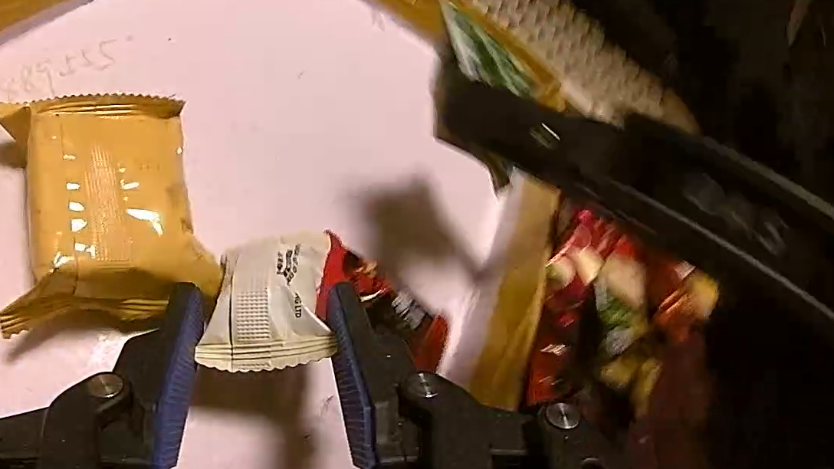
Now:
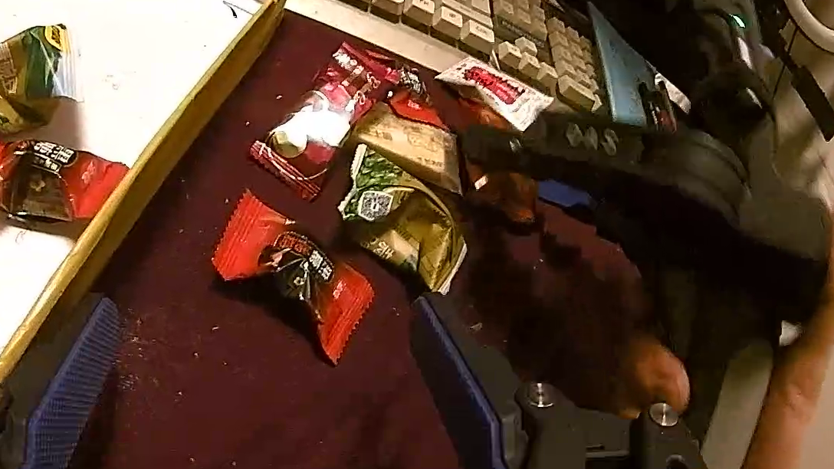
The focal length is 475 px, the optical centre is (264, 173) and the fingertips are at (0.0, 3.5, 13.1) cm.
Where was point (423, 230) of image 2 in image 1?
[638, 362]
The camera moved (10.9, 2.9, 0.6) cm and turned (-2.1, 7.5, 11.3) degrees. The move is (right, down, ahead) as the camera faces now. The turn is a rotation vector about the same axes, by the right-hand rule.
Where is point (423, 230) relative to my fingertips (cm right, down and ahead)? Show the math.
In image 1: (638, 362)
Lens distortion: too large to triangulate
Depth ≈ 18.3 cm
Right of the camera ≈ 6.4 cm
Down from the camera ≈ 2.3 cm
From the fingertips = (right, down, depth) − fingertips = (6.4, 2.3, 18.3) − (0.0, 3.5, 13.1) = (6.4, -1.2, 5.2) cm
Would the fingertips close on that exact spot? no
